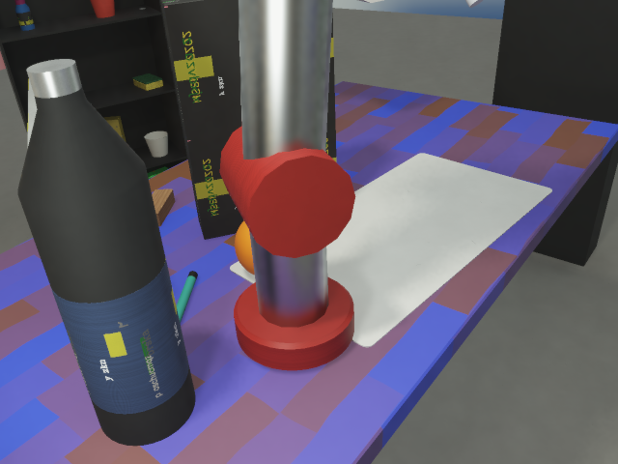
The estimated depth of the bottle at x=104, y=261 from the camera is 38 cm.
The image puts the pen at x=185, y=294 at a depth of 64 cm.
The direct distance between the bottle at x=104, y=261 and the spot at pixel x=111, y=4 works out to 178 cm.
